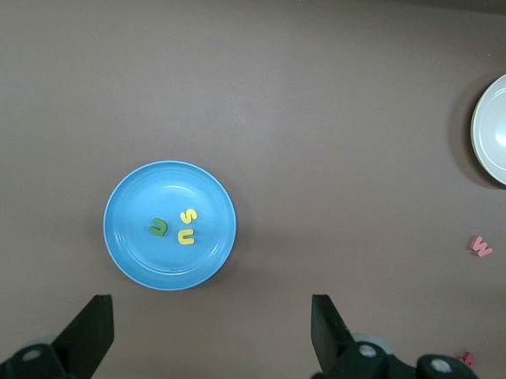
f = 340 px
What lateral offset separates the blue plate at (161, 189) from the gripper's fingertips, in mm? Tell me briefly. Should be 105 mm left.
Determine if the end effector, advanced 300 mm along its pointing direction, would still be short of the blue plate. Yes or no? yes
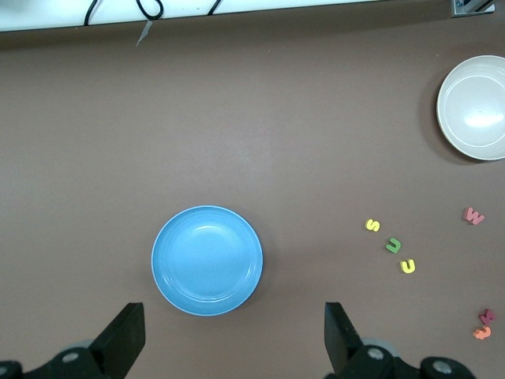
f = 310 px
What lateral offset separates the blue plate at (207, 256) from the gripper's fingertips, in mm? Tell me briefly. Should be 77 mm left.
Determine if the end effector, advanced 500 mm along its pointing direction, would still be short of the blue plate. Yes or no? no
